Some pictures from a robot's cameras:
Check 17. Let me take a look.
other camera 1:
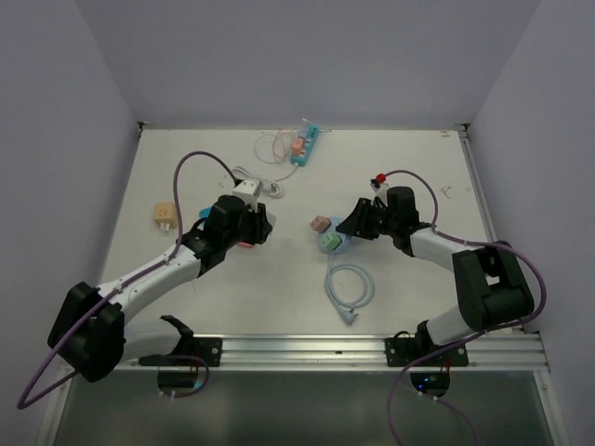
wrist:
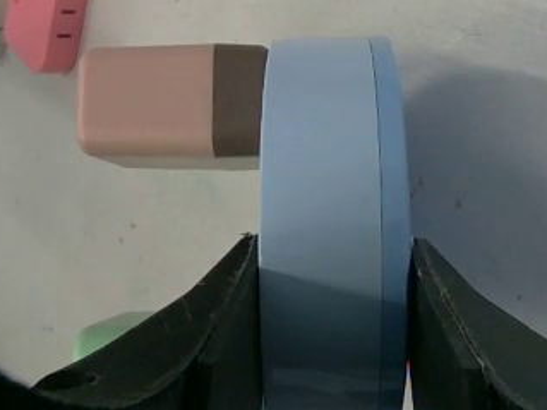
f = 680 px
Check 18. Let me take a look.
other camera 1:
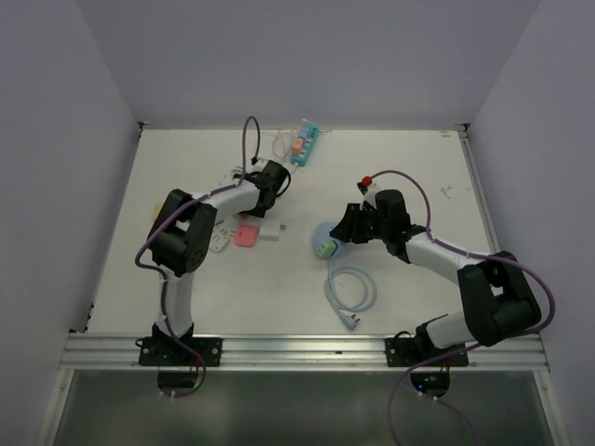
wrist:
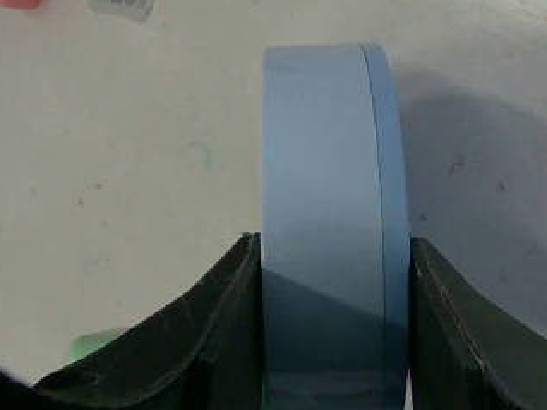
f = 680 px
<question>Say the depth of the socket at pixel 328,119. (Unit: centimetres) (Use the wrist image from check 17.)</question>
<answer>roughly 12.9 centimetres</answer>
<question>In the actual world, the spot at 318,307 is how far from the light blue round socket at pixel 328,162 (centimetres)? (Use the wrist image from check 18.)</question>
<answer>roughly 2.7 centimetres</answer>
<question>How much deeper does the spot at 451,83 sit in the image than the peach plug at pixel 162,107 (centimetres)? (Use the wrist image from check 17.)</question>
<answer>roughly 3.3 centimetres</answer>
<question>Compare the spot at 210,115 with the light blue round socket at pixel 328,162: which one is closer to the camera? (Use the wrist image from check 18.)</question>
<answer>the light blue round socket at pixel 328,162</answer>
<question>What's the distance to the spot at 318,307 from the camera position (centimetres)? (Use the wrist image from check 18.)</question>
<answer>roughly 12.5 centimetres</answer>
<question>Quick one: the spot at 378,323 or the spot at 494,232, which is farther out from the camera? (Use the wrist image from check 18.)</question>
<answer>the spot at 494,232</answer>
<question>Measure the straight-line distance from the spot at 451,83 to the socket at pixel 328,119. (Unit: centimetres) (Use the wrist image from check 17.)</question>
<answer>roughly 7.5 centimetres</answer>
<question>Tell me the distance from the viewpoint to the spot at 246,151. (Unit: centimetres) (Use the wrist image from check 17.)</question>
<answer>roughly 15.6 centimetres</answer>
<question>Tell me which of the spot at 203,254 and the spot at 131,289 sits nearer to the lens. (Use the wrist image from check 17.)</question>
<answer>the spot at 203,254</answer>
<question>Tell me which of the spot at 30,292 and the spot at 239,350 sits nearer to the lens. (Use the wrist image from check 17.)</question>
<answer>the spot at 239,350</answer>
